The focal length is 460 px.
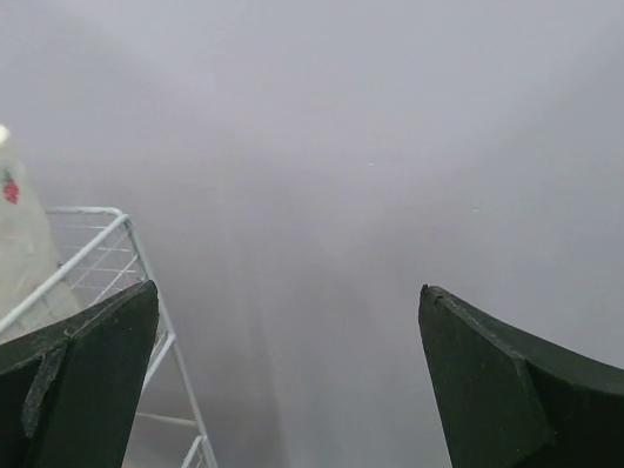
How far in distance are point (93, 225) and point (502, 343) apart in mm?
384

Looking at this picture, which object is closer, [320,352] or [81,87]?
[81,87]

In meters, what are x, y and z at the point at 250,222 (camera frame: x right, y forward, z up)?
(-0.049, 0.365, 0.009)

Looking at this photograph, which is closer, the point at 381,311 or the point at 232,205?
the point at 232,205

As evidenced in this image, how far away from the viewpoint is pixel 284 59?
0.972 feet

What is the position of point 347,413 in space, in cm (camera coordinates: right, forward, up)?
(3.5, 46.1, -18.0)

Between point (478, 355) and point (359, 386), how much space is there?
0.354 m

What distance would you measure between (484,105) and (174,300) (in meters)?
0.308

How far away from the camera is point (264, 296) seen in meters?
0.402

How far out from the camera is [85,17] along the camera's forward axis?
0.305 m

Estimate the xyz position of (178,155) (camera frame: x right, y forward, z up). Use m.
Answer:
(-0.102, 0.346, 0.059)

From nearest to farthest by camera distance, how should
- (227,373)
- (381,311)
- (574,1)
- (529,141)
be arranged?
(574,1), (529,141), (381,311), (227,373)

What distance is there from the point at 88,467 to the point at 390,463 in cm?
45.7

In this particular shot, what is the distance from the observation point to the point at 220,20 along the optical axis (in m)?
0.291

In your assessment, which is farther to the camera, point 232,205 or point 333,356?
point 333,356

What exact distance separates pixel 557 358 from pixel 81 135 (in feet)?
1.191

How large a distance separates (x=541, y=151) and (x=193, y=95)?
233 mm

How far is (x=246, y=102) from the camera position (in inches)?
12.43

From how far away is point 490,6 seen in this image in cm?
26.2

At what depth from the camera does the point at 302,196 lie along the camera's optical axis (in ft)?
1.130

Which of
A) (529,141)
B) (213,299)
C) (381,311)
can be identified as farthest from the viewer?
(213,299)

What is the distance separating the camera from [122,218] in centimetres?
20.9

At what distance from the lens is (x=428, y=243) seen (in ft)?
1.128
